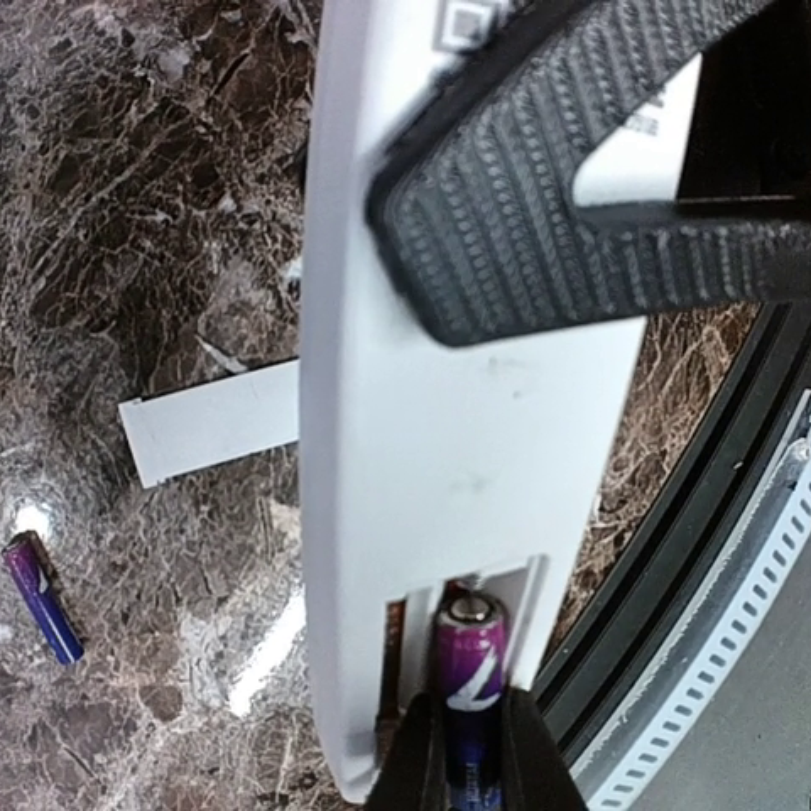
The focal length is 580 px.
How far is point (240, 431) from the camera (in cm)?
16.5
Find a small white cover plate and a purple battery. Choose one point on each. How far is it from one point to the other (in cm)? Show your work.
Small white cover plate: pixel (205, 419), depth ≈ 16.1 cm
Purple battery: pixel (472, 651), depth ≈ 7.8 cm
Difference in the image plane ≈ 8.3 cm
Depth difference = 16.1 - 7.8 = 8.3 cm
Total distance = √(difference in the image plane² + depth difference²) = √(8.3² + 8.3²) = 11.7 cm
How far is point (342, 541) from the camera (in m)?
0.059
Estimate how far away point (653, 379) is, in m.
0.227
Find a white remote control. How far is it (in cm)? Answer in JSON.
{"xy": [441, 423], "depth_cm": 5.6}
